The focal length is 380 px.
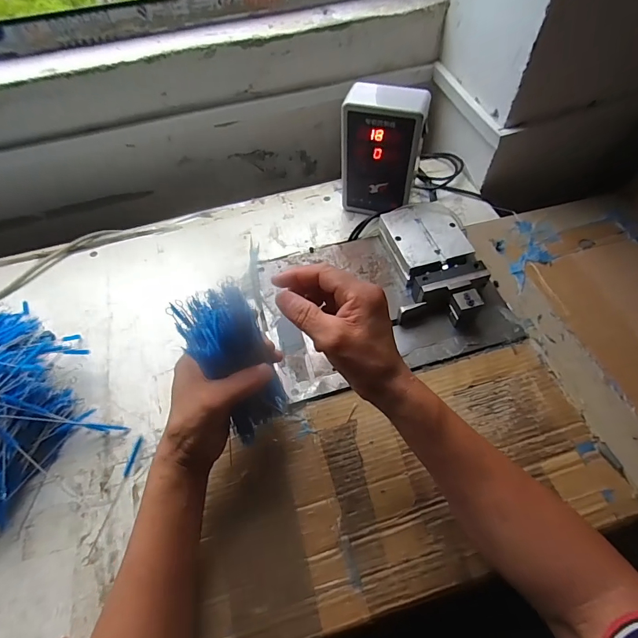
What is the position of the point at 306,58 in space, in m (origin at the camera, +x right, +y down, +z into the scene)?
(-0.020, -0.418, 0.617)

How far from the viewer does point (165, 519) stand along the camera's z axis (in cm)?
32.6

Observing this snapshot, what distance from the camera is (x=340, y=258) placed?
573mm

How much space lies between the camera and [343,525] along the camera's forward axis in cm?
38.7

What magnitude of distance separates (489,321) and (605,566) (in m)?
0.281

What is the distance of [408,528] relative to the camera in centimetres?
38.5

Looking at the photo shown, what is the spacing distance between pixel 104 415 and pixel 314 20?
25.46 inches

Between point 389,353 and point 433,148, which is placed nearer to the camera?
point 389,353

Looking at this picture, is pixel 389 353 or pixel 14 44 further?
pixel 14 44

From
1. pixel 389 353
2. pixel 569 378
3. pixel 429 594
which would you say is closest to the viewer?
pixel 389 353

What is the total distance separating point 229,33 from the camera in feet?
1.913

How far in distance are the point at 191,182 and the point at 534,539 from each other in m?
0.750

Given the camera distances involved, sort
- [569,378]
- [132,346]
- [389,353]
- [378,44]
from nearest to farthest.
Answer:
[389,353] → [569,378] → [132,346] → [378,44]

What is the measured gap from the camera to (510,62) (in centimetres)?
52.9

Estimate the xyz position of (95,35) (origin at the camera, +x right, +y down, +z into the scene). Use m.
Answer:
(-0.328, -0.418, 0.566)

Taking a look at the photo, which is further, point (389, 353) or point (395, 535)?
point (395, 535)

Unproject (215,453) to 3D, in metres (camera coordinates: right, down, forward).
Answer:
(-0.100, 0.130, 0.372)

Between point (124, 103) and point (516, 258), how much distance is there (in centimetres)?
64.1

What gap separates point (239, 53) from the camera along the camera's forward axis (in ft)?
1.923

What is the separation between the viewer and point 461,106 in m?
0.643

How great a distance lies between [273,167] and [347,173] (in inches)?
9.08

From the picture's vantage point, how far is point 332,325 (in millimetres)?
307

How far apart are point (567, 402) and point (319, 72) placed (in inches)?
24.12
